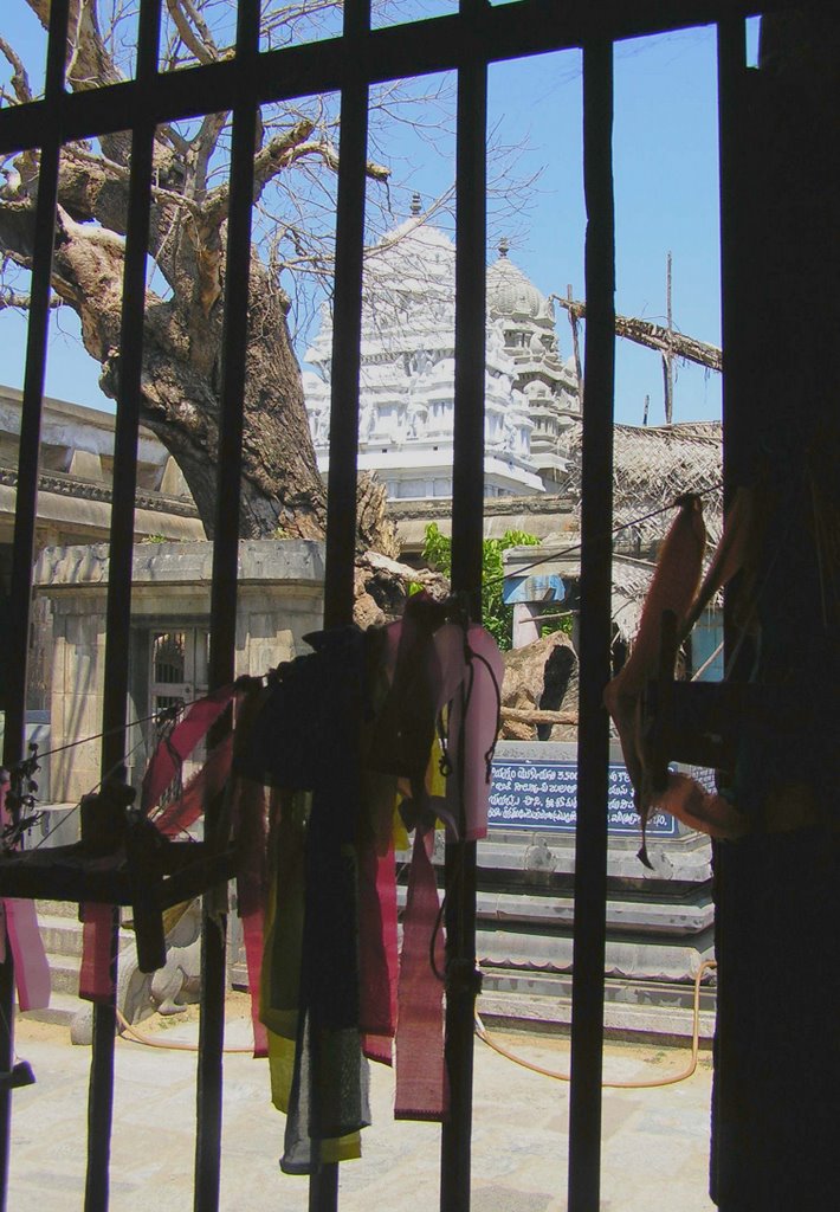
The maximum extent of the hanging cloth bundle at (350, 862) is roughly 2.1 ft.
The camera is separated from the rope at (602, 537) by 6.6 ft.
Measured from the camera, the hanging cloth bundle at (350, 862) is 6.6 ft away.
